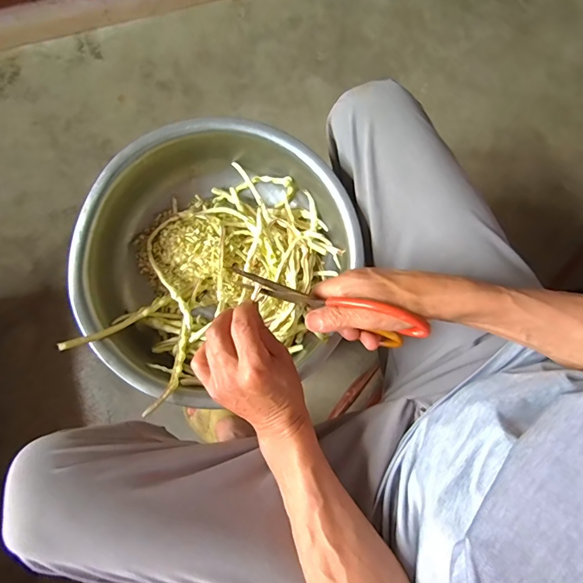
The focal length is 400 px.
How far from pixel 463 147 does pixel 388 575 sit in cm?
93.7

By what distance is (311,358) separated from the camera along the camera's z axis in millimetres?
468

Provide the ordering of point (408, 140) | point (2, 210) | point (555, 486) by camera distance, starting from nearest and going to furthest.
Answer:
point (555, 486), point (408, 140), point (2, 210)

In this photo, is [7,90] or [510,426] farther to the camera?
[7,90]

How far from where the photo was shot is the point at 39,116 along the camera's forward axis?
1.000 m

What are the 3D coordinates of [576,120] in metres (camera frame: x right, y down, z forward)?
(0.682, -0.408, 0.946)

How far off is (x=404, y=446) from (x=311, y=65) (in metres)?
0.951

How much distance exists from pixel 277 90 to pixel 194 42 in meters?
0.267

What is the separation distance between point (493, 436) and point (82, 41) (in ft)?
4.175

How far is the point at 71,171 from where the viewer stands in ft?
3.105

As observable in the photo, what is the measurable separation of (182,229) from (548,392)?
0.459m

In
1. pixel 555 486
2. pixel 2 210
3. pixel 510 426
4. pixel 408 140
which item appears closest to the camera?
pixel 555 486

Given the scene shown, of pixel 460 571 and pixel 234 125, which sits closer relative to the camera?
pixel 460 571

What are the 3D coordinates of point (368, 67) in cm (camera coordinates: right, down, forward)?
(19.5, -57.1, 100.6)

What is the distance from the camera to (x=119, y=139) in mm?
975

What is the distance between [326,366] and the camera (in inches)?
33.39

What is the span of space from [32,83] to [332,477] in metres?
1.197

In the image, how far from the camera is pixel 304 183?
530mm

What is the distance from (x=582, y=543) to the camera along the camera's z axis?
0.242m

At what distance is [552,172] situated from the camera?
91.1cm

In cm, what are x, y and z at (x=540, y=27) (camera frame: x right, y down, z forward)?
(63.9, -67.8, 101.5)

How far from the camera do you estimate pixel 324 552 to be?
33.9cm

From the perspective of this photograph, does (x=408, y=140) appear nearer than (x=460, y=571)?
No
